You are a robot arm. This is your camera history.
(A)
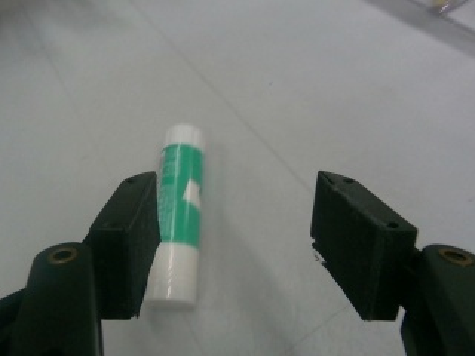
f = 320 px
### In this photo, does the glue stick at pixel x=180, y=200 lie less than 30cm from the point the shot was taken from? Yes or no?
yes

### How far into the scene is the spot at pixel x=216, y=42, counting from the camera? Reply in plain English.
Roughly 25.5cm.

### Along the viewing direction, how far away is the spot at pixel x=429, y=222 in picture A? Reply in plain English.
Around 17.1cm.

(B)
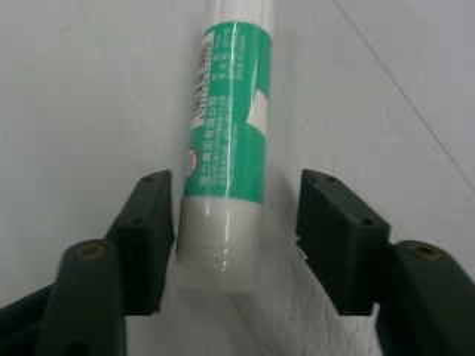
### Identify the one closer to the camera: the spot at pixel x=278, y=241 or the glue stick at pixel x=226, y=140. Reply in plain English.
The glue stick at pixel x=226, y=140 sits closer.

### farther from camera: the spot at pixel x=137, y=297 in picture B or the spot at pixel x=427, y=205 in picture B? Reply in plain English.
The spot at pixel x=427, y=205 in picture B is further.

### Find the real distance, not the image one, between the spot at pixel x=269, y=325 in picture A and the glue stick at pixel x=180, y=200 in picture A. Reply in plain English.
The distance is about 7.2cm.

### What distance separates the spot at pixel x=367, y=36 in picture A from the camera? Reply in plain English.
It's about 24.2cm away.

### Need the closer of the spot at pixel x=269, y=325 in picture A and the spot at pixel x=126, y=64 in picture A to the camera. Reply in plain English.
the spot at pixel x=269, y=325 in picture A

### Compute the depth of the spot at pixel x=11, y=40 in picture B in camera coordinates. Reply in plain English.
Around 12.5cm.

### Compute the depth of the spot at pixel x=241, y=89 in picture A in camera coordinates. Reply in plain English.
Close to 22.7cm.

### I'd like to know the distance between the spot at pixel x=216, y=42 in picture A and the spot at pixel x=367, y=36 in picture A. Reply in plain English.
Somewhere around 11.2cm.

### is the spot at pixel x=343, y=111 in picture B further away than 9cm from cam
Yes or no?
yes

